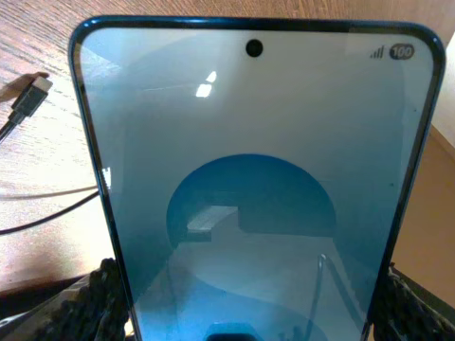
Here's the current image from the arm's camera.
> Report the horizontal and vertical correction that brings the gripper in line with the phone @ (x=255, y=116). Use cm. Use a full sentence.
Aligning the claw with the phone in the gripper's own frame takes 0 centimeters right and 5 centimeters up.
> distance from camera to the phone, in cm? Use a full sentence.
The distance from the camera to the phone is 7 centimeters.
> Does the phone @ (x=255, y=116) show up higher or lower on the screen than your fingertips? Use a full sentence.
In the photo, the phone @ (x=255, y=116) appears higher than the fingertips.
